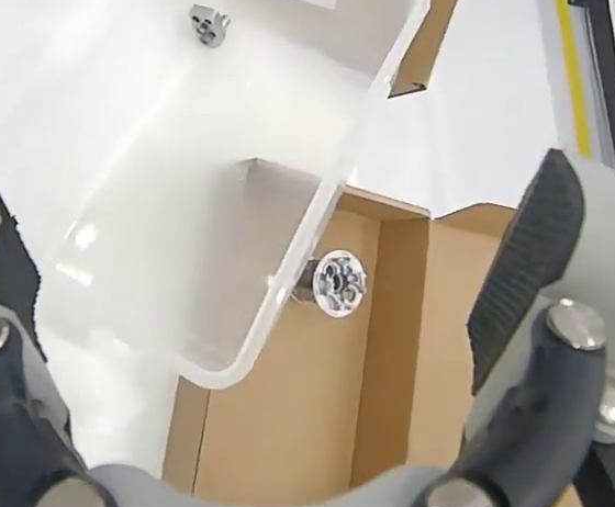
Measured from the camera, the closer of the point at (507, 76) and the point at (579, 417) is the point at (579, 417).
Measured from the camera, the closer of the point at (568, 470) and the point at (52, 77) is the point at (568, 470).
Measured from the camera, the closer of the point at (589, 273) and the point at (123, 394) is the point at (589, 273).
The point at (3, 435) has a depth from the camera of 7.3 cm.
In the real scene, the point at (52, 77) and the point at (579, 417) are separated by 41.1 cm, point to point.
